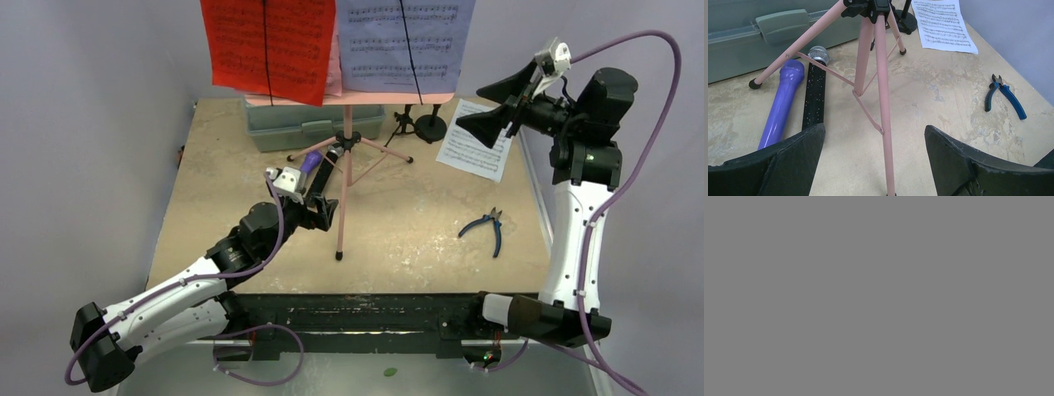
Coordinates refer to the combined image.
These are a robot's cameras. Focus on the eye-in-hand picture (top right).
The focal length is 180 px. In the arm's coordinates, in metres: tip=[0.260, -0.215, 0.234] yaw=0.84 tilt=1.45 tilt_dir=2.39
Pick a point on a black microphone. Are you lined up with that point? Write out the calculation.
Black microphone: at (815, 90)
Where the gripper would land, going straight down: (856, 178)
Offset right in the image ≈ -0.104 m
Offset up in the image ≈ 0.159 m
Image right, in the arm's axes = (cos(yaw), sin(yaw)) = (cos(0.84), sin(0.84)) = (0.667, 0.745)
Image up, in the arm's axes = (-sin(yaw), cos(yaw)) = (-0.745, 0.667)
Move = offset right * image right + offset up * image up = -0.104 * (0.667, 0.745) + 0.159 * (-0.745, 0.667) = (-0.188, 0.029) m
New position = tip + move = (0.260, -0.215) + (-0.188, 0.029) = (0.072, -0.186) m
Distance to move = sqrt((-0.188)^2 + 0.029^2) = 0.190 m
Lined up (within 0.02 m)? 0.190 >= 0.02, so no
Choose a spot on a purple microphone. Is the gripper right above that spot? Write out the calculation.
Purple microphone: at (781, 110)
Where the gripper would land, going straight down: (856, 178)
Offset right in the image ≈ -0.153 m
Offset up in the image ≈ 0.107 m
Image right, in the arm's axes = (cos(yaw), sin(yaw)) = (cos(0.84), sin(0.84)) = (0.667, 0.745)
Image up, in the arm's axes = (-sin(yaw), cos(yaw)) = (-0.745, 0.667)
Move = offset right * image right + offset up * image up = -0.153 * (0.667, 0.745) + 0.107 * (-0.745, 0.667) = (-0.182, -0.043) m
New position = tip + move = (0.260, -0.215) + (-0.182, -0.043) = (0.078, -0.258) m
Distance to move = sqrt((-0.182)^2 + (-0.043)^2) = 0.187 m
Lined up (within 0.02 m)? 0.187 >= 0.02, so no
